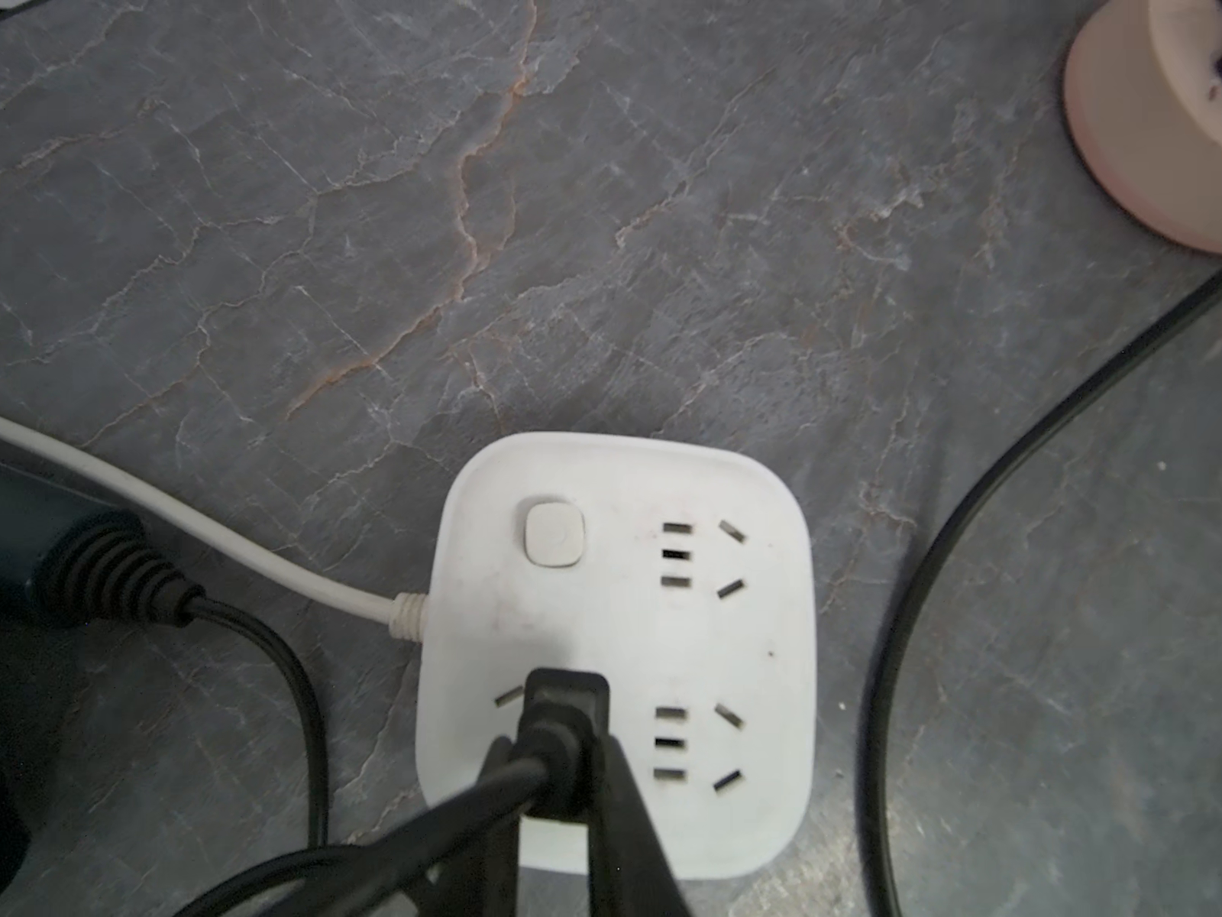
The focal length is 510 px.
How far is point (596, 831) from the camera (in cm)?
7.6
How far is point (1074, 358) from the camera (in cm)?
17.9
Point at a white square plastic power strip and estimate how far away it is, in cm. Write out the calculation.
Position in the image: (680, 606)
Opposite edges: (424, 638), (815, 672)
Apparent span = √((815 − 424)² + (672 − 638)²) = 392 px
Physical span ≈ 9.6 cm
Depth = focal length × physical span ÷ apparent span = 510 × 9.6 ÷ 392 = 12.5 cm
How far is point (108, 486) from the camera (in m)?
0.16
